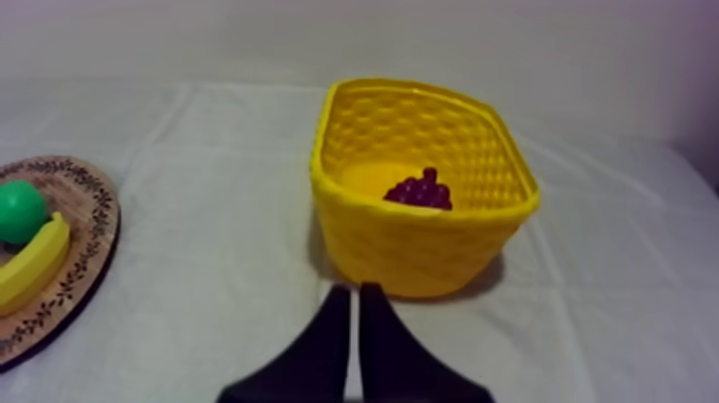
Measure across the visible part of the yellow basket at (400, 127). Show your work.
Real size: about 16.3 cm
Edges: (310, 166), (528, 217)
Size in pixels = sqrt((528 - 310)^2 + (217 - 166)^2) = 224 px
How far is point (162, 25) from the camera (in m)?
0.573
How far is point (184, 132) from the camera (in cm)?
50.3
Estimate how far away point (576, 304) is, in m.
0.358
